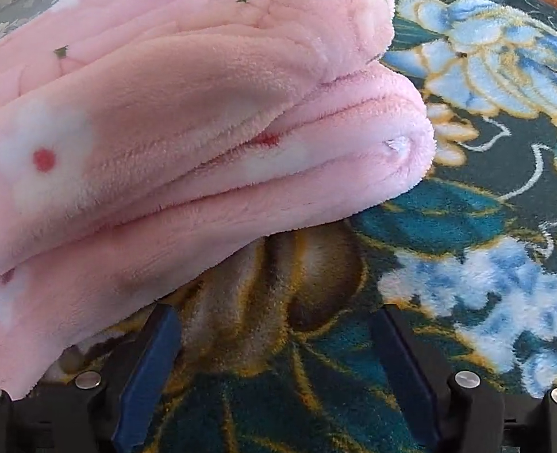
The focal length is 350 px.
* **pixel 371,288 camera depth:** 0.12 m
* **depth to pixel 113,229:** 0.11 m
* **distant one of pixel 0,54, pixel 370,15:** Pixel 0,54
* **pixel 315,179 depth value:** 0.12 m
